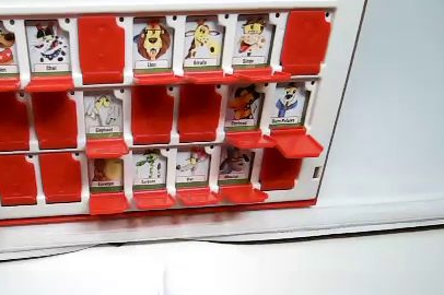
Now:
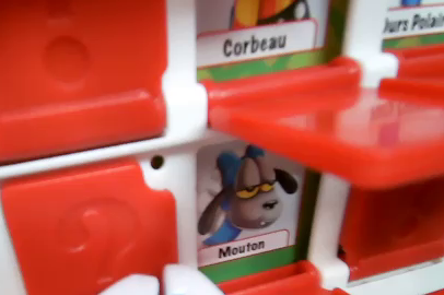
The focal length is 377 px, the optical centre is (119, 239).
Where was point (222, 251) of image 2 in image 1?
[226, 176]
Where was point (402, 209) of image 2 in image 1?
[277, 169]
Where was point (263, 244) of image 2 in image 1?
[237, 176]
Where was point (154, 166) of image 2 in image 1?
[210, 147]
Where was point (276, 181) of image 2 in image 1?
[243, 157]
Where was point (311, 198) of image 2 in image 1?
[252, 163]
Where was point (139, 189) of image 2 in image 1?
[207, 152]
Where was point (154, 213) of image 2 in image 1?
[209, 159]
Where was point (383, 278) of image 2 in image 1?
[273, 191]
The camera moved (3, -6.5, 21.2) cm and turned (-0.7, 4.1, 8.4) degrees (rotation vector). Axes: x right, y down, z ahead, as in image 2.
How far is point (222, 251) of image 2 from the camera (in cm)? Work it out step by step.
In image 1: (226, 176)
Lens distortion: small
Corrected for the turn = (226, 176) rotated by (0.7, -4.1, -8.4) degrees = (187, 160)
Parallax in y = 160 - 251 = -91 px
Pixels from centre = 160 - 239 = -79 px
Depth = (focal length * move down - pixels from centre * move ahead) / parallax = (377 * (-6.5) - (-79) * 21.2) / (-91) = (-2450.5 - (-1674.8)) / (-91) = -775.7 / (-91) = 8.5 cm
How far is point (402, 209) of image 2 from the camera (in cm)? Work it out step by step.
In image 1: (277, 169)
Lens distortion: small
Corrected for the turn = (277, 169) rotated by (0.7, -4.1, -8.4) degrees = (235, 146)
Parallax in x = 235 - 402 = -167 px
Pixels from centre = 235 - 119 = 116 px
Depth = (focal length * move right - pixels from centre * move ahead) / parallax = (377 * 3 - 116 * 21.2) / (-167) = (1131 - 2459.2) / (-167) = -1328.2 / (-167) = 8.0 cm
